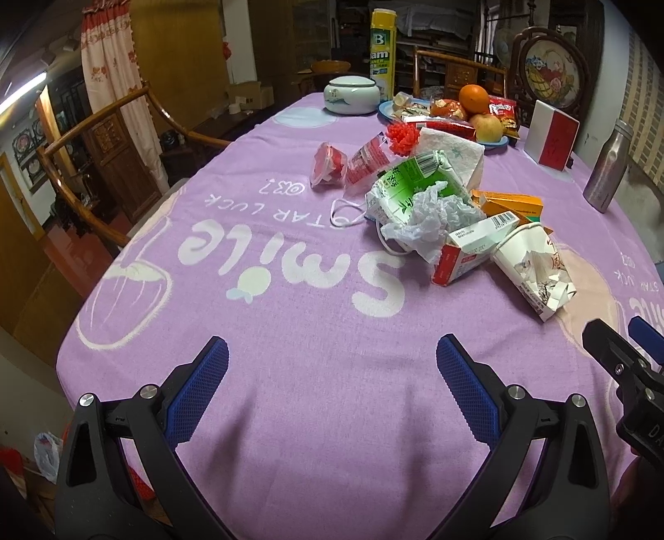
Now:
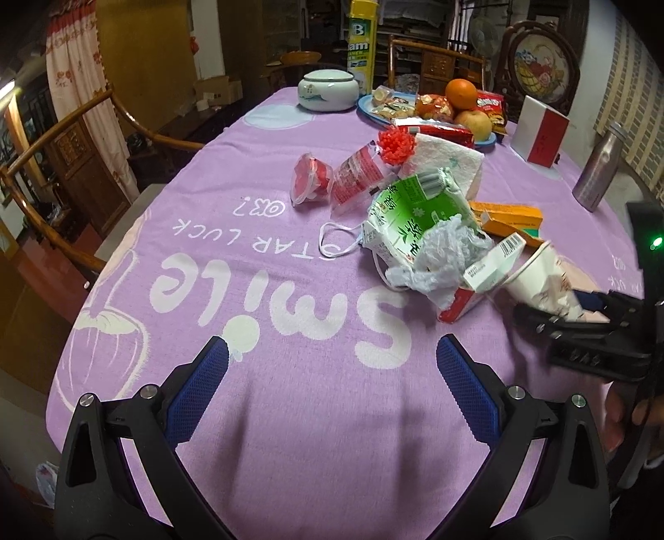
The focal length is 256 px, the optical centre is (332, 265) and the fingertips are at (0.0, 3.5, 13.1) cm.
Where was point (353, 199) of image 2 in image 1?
[364, 181]
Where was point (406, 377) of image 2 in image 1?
[397, 326]
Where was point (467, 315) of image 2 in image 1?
[460, 281]
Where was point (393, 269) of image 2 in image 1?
[386, 225]
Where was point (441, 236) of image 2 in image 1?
[426, 195]
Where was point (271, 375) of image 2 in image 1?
[275, 314]
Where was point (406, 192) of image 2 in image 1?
[407, 173]
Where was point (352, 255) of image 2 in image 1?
[358, 225]
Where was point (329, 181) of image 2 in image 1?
[343, 166]
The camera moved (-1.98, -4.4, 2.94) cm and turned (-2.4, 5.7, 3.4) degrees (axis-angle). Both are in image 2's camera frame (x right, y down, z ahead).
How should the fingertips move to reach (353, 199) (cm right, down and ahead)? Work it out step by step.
Same point in image 1: (364, 181)
Lens distortion: too large to triangulate
Depth ≈ 25.3 cm
Right of the camera ≈ 2.2 cm
Down from the camera ≈ -6.7 cm
Offset = (right, down, depth) - fingertips = (2.2, -6.7, 25.3) - (0.0, 3.5, 13.1) = (2.2, -10.2, 12.2) cm
Between the fingers? no
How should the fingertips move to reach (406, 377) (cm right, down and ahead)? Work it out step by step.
Same point in image 1: (397, 326)
Lens distortion: too large to triangulate
Depth ≈ 16.5 cm
Right of the camera ≈ 5.3 cm
Down from the camera ≈ 8.0 cm
Offset = (right, down, depth) - fingertips = (5.3, 8.0, 16.5) - (0.0, 3.5, 13.1) = (5.3, 4.5, 3.4) cm
Between the fingers? no
